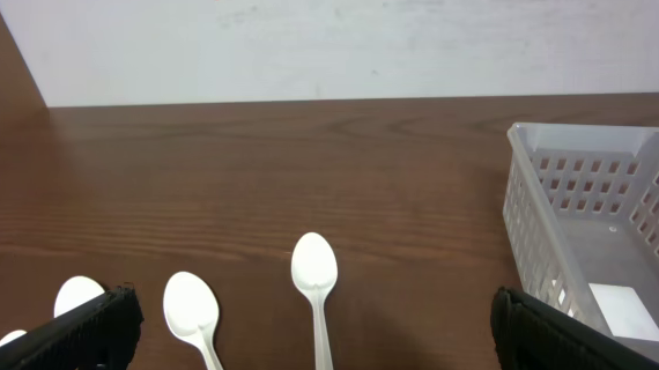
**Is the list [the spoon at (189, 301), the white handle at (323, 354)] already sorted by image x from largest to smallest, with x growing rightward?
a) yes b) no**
b

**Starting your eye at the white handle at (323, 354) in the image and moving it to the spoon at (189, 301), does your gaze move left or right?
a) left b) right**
a

